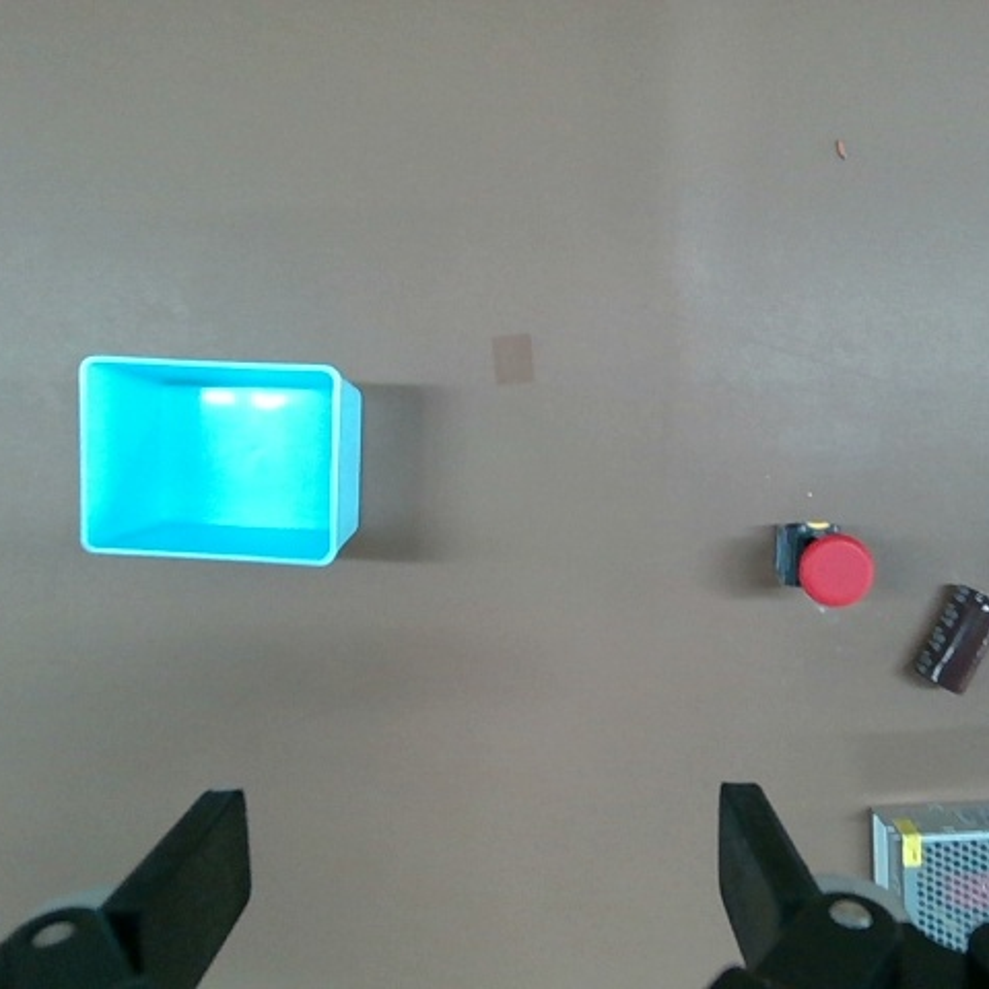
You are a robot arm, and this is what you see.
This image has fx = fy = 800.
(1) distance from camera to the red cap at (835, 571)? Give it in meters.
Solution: 0.415 m
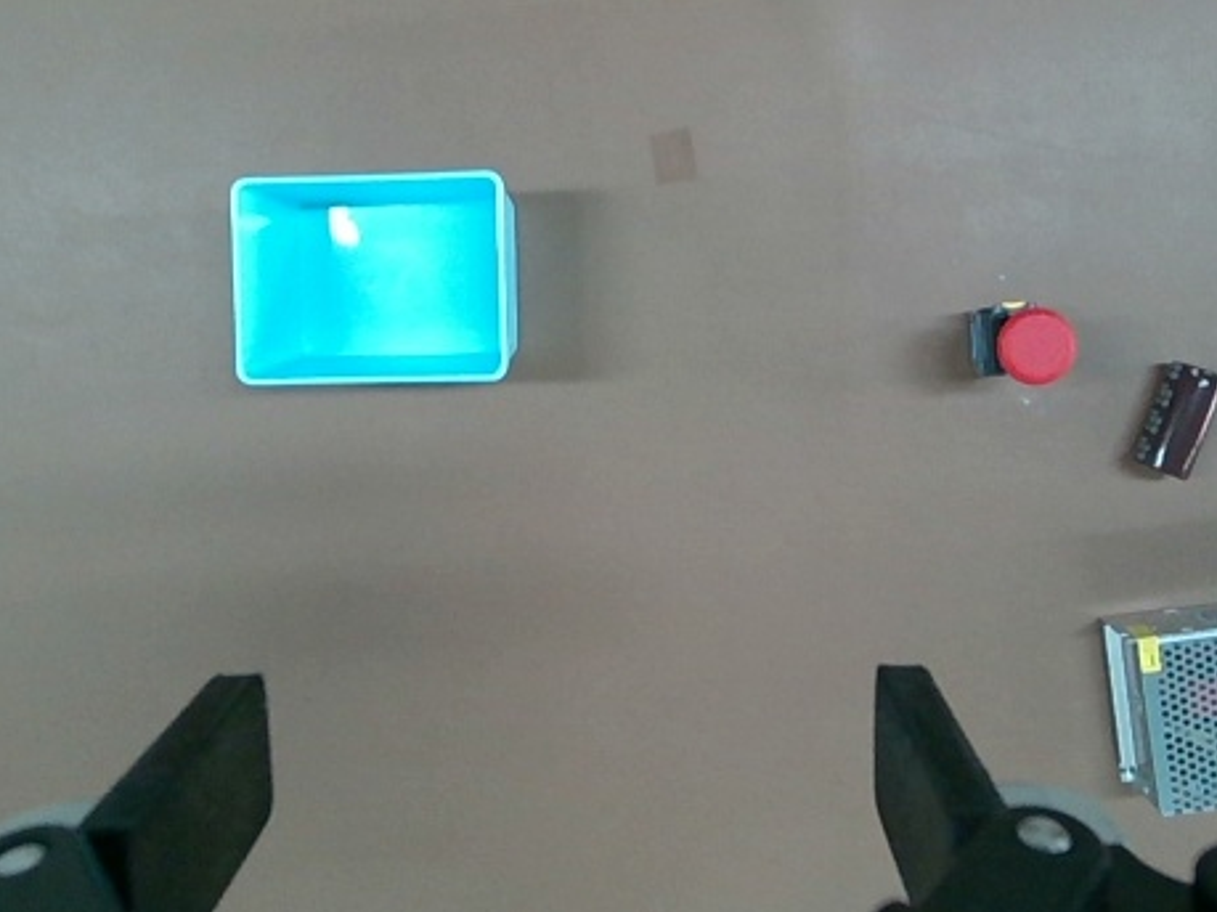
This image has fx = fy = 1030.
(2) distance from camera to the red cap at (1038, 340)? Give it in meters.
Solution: 0.509 m
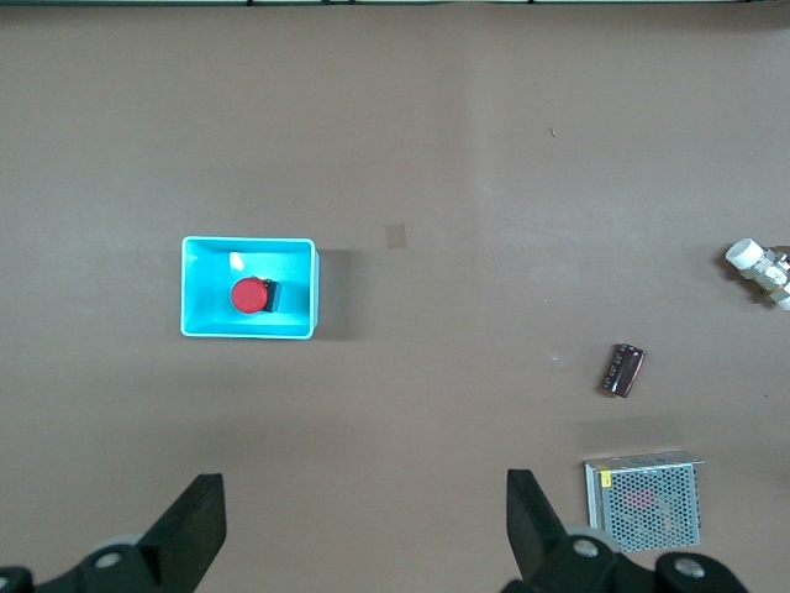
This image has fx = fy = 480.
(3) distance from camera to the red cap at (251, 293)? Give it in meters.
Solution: 0.509 m
